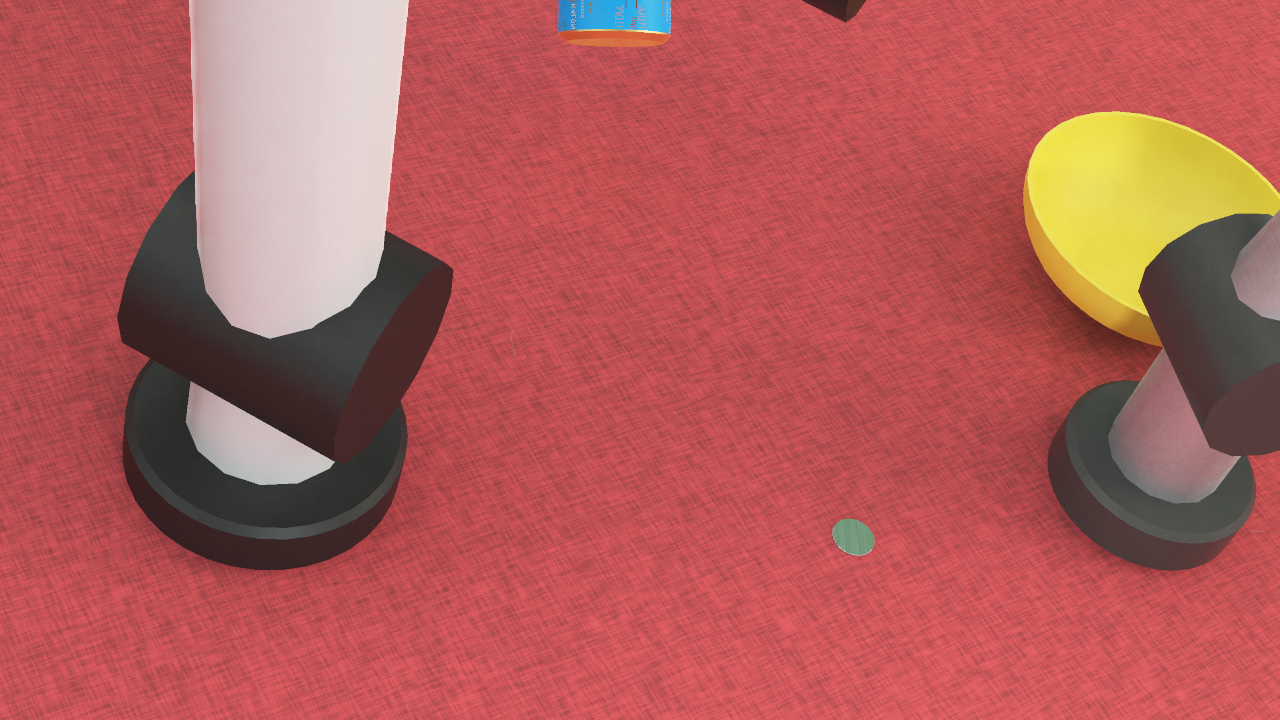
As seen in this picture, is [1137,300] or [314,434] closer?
[314,434]

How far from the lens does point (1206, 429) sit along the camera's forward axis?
1068mm

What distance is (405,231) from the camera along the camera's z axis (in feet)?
3.909

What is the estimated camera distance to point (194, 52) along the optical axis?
0.801 meters

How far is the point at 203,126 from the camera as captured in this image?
0.823 m

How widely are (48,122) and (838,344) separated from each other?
0.474 m

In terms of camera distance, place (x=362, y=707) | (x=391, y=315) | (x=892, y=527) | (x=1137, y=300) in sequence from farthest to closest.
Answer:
(x=1137, y=300) > (x=892, y=527) > (x=362, y=707) > (x=391, y=315)

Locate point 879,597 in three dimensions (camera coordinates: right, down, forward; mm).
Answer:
(128, 127, 1105)

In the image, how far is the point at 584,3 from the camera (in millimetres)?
1183

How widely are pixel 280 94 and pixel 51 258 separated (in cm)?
38.9

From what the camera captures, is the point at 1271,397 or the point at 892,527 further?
the point at 892,527

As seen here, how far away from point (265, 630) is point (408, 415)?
15.7cm

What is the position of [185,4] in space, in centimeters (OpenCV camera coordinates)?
(-27.9, -21.8, 126.8)

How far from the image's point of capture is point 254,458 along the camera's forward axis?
0.998m

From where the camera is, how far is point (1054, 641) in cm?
111.4

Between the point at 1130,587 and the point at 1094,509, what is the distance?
48 millimetres

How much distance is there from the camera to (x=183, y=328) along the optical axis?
93.4cm
